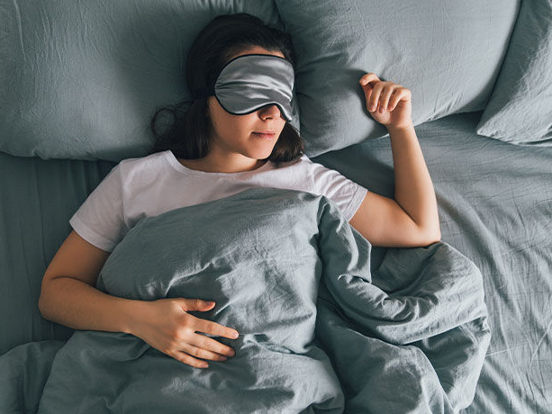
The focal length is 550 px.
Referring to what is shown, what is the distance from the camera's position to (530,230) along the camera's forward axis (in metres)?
1.23

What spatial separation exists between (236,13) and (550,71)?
69 cm

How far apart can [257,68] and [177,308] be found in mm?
442

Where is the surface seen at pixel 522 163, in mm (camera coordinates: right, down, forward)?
(584, -103, 1281)

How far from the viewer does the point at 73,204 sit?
1.15 m

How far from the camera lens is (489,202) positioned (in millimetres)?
1243

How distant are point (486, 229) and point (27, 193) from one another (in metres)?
0.99

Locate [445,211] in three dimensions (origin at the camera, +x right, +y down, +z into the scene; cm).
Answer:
(38, 1, 122)

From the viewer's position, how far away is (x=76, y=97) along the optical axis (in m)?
1.05

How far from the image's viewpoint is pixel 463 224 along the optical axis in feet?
3.99

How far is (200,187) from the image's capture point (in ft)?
3.57

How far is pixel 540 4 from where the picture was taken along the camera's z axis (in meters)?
1.16

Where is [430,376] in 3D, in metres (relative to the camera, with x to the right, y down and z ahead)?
(0.26, 0.29, 0.92)

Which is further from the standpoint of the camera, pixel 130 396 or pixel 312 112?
pixel 312 112

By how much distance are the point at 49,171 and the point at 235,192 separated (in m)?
0.41

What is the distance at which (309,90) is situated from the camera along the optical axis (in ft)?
3.79

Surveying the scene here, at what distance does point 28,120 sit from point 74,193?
179 millimetres

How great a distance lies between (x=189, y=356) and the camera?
90 cm

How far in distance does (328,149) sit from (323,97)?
0.40ft

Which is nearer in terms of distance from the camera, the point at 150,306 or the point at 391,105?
the point at 150,306
